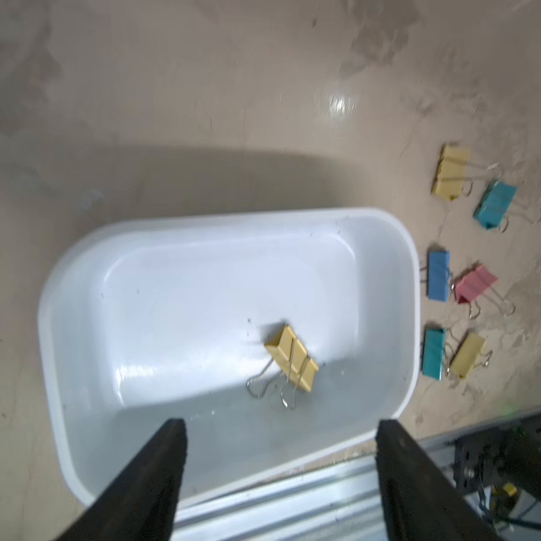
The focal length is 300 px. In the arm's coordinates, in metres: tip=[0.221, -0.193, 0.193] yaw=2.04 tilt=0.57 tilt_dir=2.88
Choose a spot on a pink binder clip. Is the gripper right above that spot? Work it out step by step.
Pink binder clip: pixel (471, 286)
Spot straight below the gripper: (205, 320)
Error right in the picture ≈ 0.315 m
Error up in the picture ≈ 0.009 m
Picture right, in the arm's axes = (cos(yaw), sin(yaw)) = (cos(2.04), sin(2.04)) = (-0.452, 0.892)
Picture up, in the arm's axes = (-sin(yaw), cos(yaw)) = (-0.892, -0.452)
Move = error right * picture right + error up * picture up = 0.315 * (-0.452, 0.892) + 0.009 * (-0.892, -0.452) = (-0.150, 0.277) m
Goal = tip + move = (0.221, -0.193) + (-0.150, 0.277) = (0.071, 0.084) m
Length of the move = sqrt((-0.150)^2 + 0.277^2) = 0.315 m
Lined up (within 0.02 m)? 0.315 >= 0.02, so no
